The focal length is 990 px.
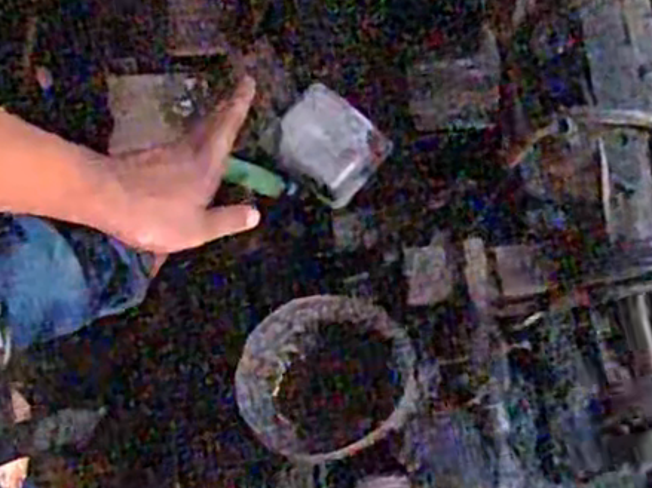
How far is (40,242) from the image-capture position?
0.878 meters

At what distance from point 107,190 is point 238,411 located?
0.729 ft

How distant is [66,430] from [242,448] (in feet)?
0.411

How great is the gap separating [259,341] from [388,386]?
0.330 ft

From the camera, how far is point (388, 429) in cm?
70.0

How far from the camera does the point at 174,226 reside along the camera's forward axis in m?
0.612

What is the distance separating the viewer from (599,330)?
2.192 ft

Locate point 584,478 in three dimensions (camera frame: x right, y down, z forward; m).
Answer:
(0.173, 0.157, 0.663)

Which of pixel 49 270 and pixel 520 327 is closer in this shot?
pixel 520 327

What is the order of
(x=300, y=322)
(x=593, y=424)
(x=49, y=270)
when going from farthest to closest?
(x=49, y=270) → (x=300, y=322) → (x=593, y=424)

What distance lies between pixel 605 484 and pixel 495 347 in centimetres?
11.5

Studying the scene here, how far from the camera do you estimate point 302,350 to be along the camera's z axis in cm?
72.5

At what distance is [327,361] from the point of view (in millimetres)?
721

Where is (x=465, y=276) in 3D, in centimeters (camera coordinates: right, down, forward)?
(10.0, 2.3, 70.4)

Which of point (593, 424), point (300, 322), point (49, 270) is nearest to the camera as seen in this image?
point (593, 424)

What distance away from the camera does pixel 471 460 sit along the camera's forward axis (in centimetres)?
68.9

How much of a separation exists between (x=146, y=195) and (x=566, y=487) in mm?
342

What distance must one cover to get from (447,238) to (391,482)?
17.9 cm

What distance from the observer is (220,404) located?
0.718 metres

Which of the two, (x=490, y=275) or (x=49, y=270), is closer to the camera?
(x=490, y=275)

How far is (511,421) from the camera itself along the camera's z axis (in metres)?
0.680

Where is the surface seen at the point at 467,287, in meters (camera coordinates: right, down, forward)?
(0.101, 0.031, 0.704)

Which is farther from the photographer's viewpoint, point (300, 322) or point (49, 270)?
point (49, 270)
